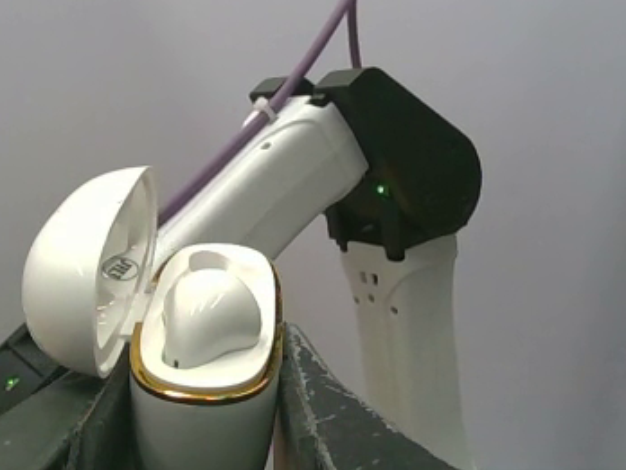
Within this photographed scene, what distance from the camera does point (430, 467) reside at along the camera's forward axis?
7.8 cm

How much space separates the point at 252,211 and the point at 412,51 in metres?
0.491

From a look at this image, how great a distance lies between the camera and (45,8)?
2.764 ft

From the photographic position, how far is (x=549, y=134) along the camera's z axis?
30.63 inches

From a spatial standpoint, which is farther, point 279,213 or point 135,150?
point 135,150

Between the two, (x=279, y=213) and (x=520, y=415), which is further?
(x=520, y=415)

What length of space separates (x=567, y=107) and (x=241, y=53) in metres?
0.365

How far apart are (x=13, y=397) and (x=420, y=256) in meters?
0.244

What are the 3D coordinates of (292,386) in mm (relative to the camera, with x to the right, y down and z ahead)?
(-3, 23, 106)

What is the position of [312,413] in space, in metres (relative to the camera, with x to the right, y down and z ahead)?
(0.000, 0.024, 0.095)

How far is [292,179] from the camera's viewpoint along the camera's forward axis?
14.65 inches

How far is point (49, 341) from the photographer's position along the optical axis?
9.6 cm

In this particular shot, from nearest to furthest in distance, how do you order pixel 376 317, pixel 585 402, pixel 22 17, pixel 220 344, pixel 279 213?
pixel 220 344 → pixel 279 213 → pixel 376 317 → pixel 585 402 → pixel 22 17

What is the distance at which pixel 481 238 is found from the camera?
797 mm

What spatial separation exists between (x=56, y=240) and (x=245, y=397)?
0.116 ft

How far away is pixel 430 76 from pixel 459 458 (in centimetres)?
45.0

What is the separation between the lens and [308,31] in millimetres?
803

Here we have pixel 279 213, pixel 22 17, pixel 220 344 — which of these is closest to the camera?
pixel 220 344

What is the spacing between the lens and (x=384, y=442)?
8.6cm

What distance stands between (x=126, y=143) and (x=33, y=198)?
5.73 inches

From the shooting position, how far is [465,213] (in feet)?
1.415

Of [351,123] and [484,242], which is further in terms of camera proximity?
[484,242]

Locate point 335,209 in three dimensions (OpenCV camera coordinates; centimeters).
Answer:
(1.4, -1.6, 45.0)
